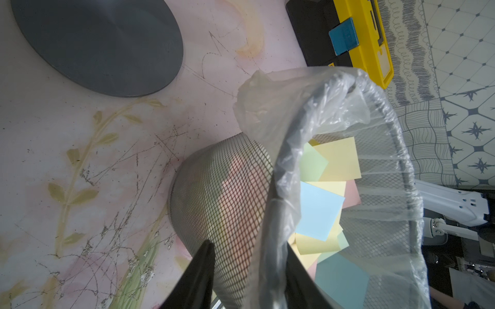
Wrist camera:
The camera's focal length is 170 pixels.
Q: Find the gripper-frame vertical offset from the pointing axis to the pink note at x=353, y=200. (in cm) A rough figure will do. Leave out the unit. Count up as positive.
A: -7
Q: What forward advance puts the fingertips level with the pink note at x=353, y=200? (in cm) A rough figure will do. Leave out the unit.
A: 11
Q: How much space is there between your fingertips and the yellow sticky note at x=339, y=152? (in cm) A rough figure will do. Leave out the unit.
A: 17
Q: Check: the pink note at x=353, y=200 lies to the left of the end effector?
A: No.
